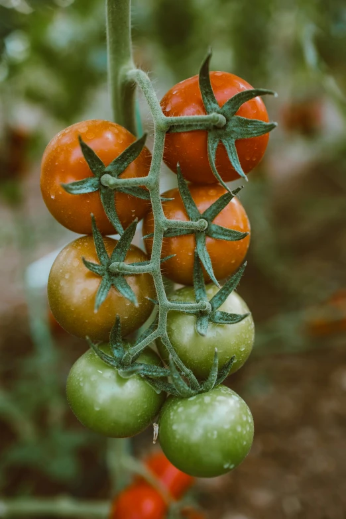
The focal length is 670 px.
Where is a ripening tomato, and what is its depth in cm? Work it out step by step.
Location: (77, 169)
Endpoints: (87, 232), (92, 120)
Size in the image = √((92 - 87)² + (232 - 120)²) = 112 px
Real size ≈ 6.2 cm
Depth = focal length × real size / size in the image = 670 × 6.2 / 112 = 37.1 cm
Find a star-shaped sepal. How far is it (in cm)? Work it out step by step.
Location: (114, 173)
Endpoints: (107, 217), (144, 134)
Size in the image = √((144 - 107)² + (217 - 134)²) = 91 px
Real size ≈ 4.8 cm
Depth = focal length × real size / size in the image = 670 × 4.8 / 91 = 35.3 cm
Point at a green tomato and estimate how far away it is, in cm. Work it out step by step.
Location: (112, 396)
Endpoints: (67, 378), (156, 414)
Size in the image = √((156 - 67)² + (414 - 378)²) = 96 px
Real size ≈ 5.2 cm
Depth = focal length × real size / size in the image = 670 × 5.2 / 96 = 36.3 cm
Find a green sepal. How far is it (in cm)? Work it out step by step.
Location: (207, 86)
Endpoints: (208, 50), (211, 113)
Size in the image = √((211 - 208)² + (113 - 50)²) = 63 px
Real size ≈ 3.2 cm
Depth = focal length × real size / size in the image = 670 × 3.2 / 63 = 34.0 cm
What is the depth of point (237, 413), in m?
0.355
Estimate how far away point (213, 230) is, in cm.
36.8
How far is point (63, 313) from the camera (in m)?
0.375
